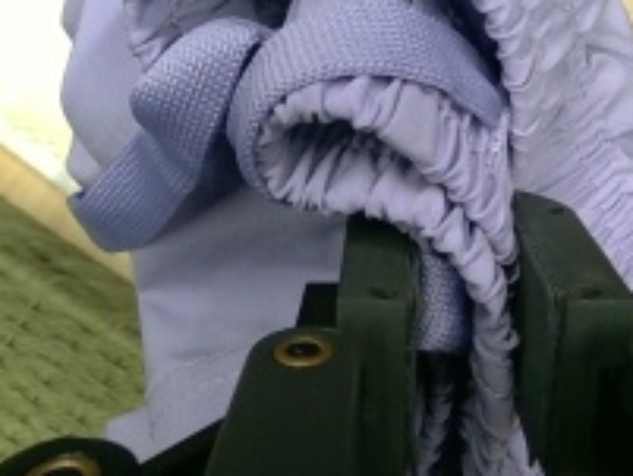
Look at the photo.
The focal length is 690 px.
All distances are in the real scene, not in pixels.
If I drew a straight line from the spot at pixel [360, 269] to the spot at pixel [14, 446], how long would it be? A rough figure will do.

325 millimeters

When you look at this picture and think about how far things are from the camera, which would you say is nearer, the spot at pixel [549, 33] or the spot at pixel [574, 187]?

the spot at pixel [549, 33]

Report the depth value at the spot at pixel [209, 99]. A rough figure will do.

102 millimeters

Could you work out the distance between the spot at pixel [436, 197] and the spot at pixel [533, 86]? A rough figure will do.

23 millimeters

Find the distance between the spot at pixel [533, 86] and the camera. A rough figure will do.

98 millimeters

I'd like the distance from the camera to the spot at pixel [360, 269]. A rough figure will do.

87 millimeters

The spot at pixel [14, 446] — depth? A rough figure will do.

357 millimeters

